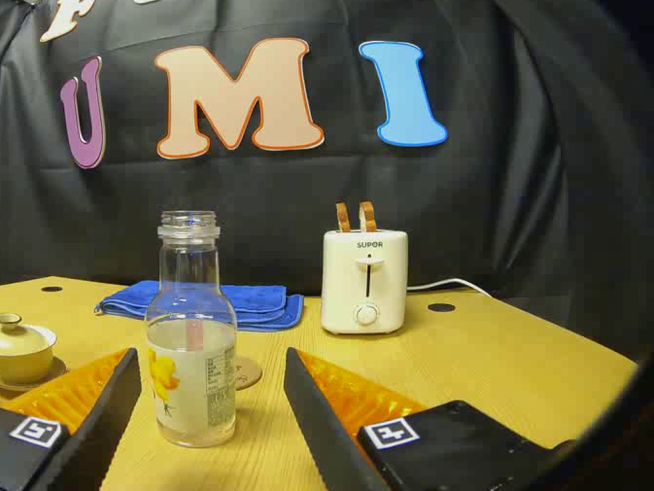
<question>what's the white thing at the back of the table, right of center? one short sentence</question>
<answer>It's a white toaster with two slices of bread sticking out.</answer>
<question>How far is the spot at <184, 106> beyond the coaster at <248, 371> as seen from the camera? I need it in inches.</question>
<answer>Approx. 10.3 inches</answer>
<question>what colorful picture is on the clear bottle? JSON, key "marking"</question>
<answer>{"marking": "yellow flower"}</answer>
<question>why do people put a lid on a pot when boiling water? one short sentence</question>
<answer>A lid traps heat so the water boils faster.</answer>
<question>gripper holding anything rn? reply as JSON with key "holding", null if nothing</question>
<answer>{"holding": null}</answer>
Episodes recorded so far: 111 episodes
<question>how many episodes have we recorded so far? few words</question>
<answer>111 episodes</answer>
